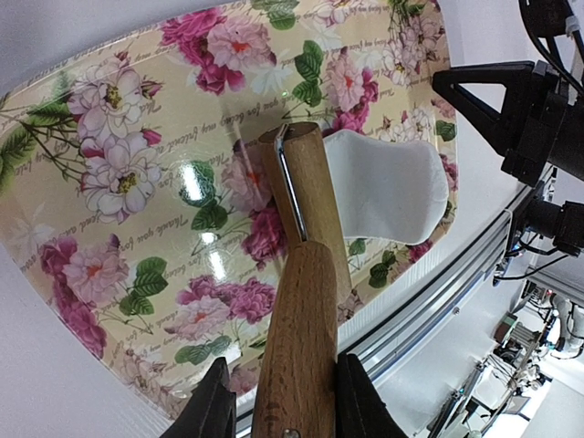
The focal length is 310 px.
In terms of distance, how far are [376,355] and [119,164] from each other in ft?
0.910

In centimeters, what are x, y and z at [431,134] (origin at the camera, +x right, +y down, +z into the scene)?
(11.7, -6.3, 22.4)

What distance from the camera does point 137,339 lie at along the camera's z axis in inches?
5.91

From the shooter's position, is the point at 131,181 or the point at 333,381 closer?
the point at 333,381

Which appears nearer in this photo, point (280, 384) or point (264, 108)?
point (280, 384)

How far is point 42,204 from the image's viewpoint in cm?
10.6

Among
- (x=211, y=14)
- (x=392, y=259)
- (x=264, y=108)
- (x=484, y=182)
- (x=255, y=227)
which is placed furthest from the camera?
(x=484, y=182)

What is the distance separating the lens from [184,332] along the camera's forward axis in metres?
0.164

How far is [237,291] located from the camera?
17.3cm

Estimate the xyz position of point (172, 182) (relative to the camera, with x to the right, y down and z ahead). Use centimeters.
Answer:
(-5.1, -1.4, 13.5)

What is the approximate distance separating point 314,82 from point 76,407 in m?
0.245

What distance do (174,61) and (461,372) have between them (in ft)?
2.548

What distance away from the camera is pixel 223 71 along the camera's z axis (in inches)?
5.10

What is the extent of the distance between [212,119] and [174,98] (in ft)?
0.066

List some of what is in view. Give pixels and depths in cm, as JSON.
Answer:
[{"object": "rolling pin", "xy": [301, 301], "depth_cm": 10.4}, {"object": "floral tray", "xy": [109, 228], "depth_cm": 12.6}, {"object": "dough", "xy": [388, 187], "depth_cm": 16.5}]

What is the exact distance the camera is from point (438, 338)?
372mm

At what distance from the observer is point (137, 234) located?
0.439ft

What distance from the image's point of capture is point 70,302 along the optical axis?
0.123 metres
